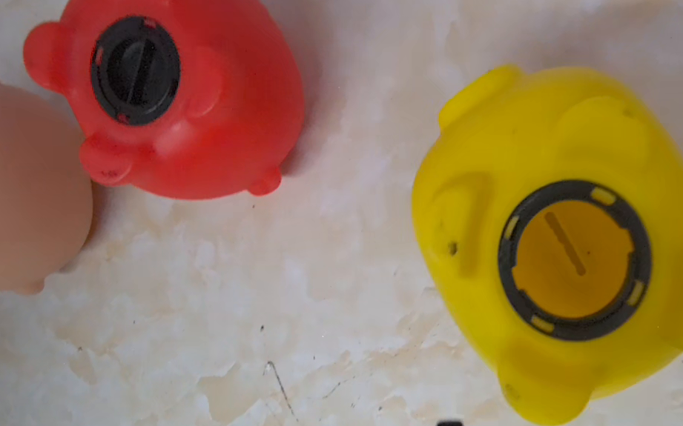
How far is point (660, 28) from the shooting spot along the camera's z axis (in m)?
0.219

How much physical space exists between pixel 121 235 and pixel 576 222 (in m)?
0.306

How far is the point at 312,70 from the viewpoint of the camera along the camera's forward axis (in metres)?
0.314

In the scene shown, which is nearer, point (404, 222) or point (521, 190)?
point (521, 190)

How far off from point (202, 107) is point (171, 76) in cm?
2.3

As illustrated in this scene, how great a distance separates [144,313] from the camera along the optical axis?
1.145ft

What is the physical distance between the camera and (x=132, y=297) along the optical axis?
35.6 centimetres

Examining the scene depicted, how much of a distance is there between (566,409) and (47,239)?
302mm

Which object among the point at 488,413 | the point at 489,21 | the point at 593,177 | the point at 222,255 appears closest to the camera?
the point at 593,177

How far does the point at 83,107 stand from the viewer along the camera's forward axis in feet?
0.826

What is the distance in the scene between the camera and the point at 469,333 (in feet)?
0.529

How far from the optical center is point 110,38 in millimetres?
245

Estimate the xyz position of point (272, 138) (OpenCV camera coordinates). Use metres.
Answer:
(-0.031, -0.034, 0.259)

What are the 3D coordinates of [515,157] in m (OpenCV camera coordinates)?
(0.055, -0.017, 0.149)

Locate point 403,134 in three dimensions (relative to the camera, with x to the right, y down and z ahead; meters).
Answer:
(0.036, -0.041, 0.279)

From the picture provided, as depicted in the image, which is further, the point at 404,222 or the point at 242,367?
the point at 242,367

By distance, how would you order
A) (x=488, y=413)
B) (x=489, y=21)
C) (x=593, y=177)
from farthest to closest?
(x=489, y=21), (x=488, y=413), (x=593, y=177)

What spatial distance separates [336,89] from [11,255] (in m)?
0.195

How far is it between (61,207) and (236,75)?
168 mm

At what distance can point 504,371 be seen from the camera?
0.476 feet

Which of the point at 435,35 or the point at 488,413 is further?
the point at 435,35

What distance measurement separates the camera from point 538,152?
146mm

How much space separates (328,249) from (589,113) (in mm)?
182
